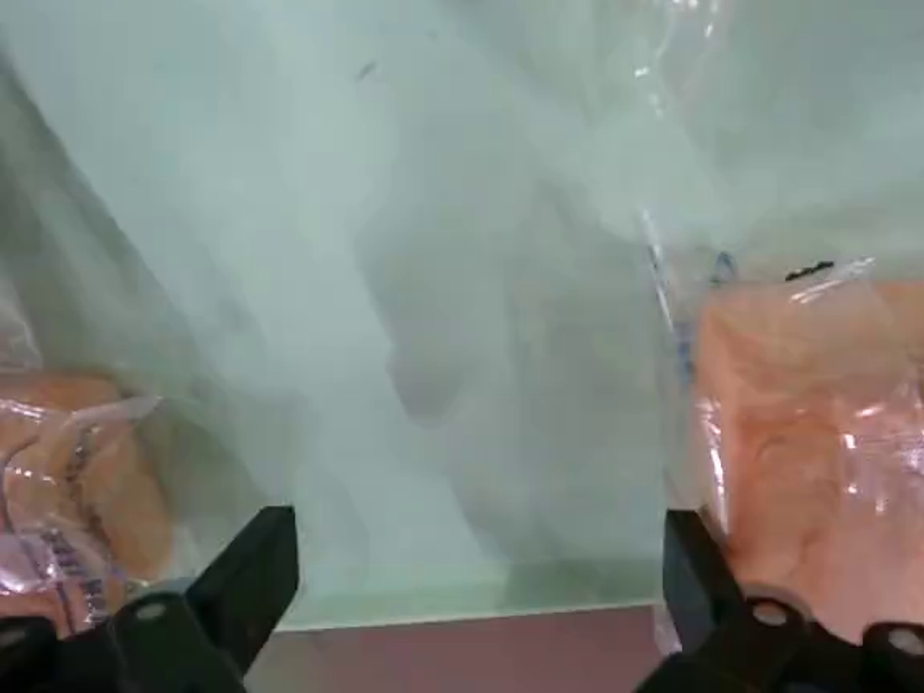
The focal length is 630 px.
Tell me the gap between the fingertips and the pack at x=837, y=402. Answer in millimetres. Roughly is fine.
About 87 mm.
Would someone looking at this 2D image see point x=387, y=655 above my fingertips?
No.
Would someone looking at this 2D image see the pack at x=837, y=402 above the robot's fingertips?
Yes.
